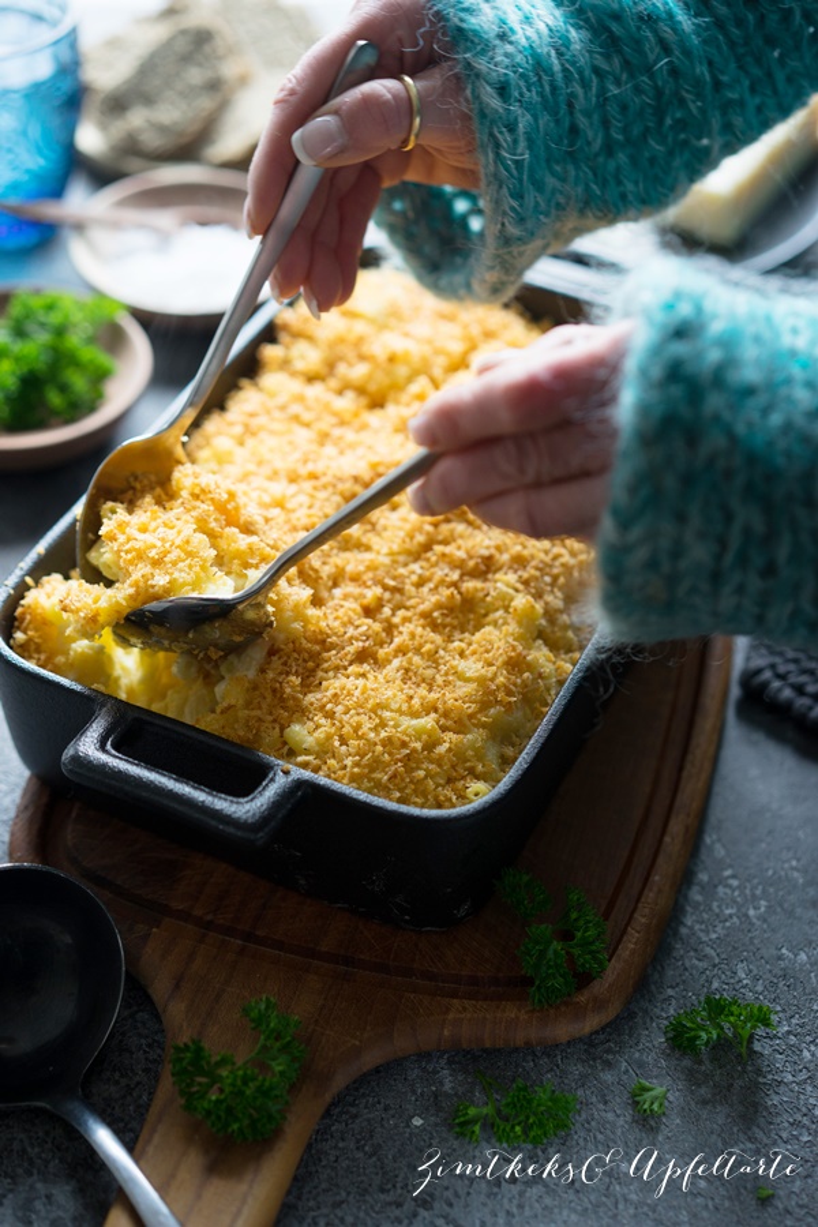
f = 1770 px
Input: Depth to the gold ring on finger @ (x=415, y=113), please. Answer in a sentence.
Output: Looking through the camera, the gold ring on finger @ (x=415, y=113) is about 56.3 cm away.
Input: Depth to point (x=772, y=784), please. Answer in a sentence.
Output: Looking through the camera, point (x=772, y=784) is about 62.6 cm away.
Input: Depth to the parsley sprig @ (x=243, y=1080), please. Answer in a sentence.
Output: Looking through the camera, the parsley sprig @ (x=243, y=1080) is about 51.5 cm away.
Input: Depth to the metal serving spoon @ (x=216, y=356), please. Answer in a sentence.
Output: Looking through the camera, the metal serving spoon @ (x=216, y=356) is about 58.1 cm away.
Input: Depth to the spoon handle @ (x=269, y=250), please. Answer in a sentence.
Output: Looking through the camera, the spoon handle @ (x=269, y=250) is about 57.7 cm away.
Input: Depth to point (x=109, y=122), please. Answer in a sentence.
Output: Looking through the camera, point (x=109, y=122) is about 85.6 cm away.
